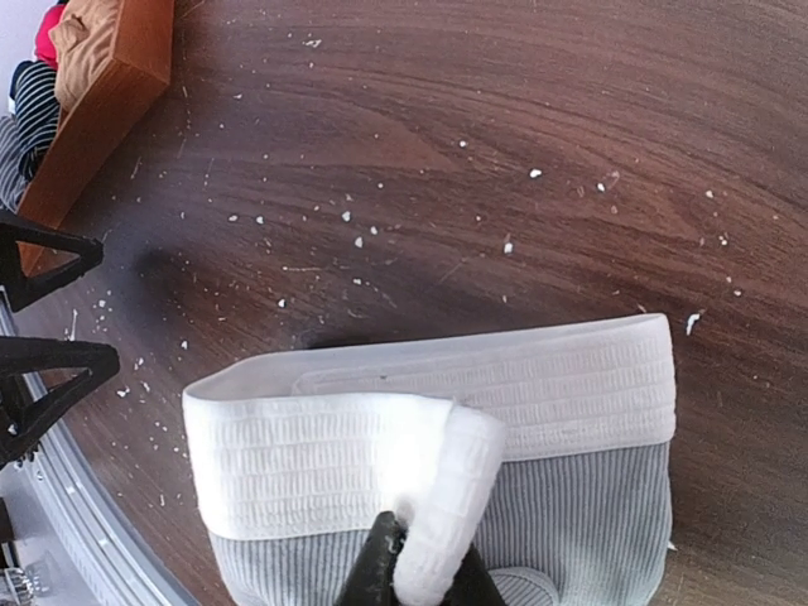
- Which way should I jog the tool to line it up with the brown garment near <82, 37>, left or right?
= left
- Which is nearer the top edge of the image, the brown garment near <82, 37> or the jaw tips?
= the brown garment near <82, 37>
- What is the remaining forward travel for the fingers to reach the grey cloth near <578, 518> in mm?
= 11
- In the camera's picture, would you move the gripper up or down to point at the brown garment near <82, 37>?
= up
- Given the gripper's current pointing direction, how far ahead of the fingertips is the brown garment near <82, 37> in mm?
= 200
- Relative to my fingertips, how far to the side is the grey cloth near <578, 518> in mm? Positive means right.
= +48
